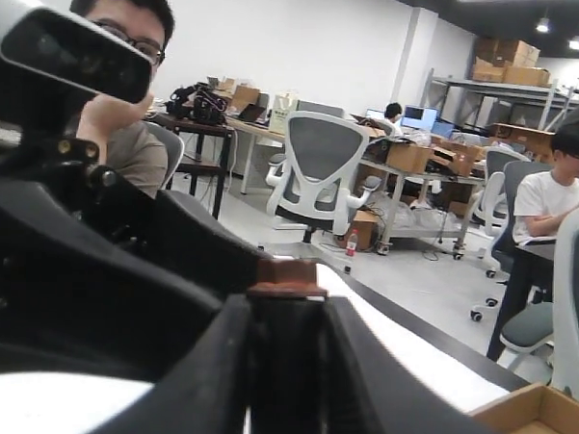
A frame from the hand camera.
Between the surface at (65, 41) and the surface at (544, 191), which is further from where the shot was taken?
the surface at (544, 191)
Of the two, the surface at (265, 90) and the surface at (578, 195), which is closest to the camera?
the surface at (578, 195)
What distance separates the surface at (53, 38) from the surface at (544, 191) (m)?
2.17 m
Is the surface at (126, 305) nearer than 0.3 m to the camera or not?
yes
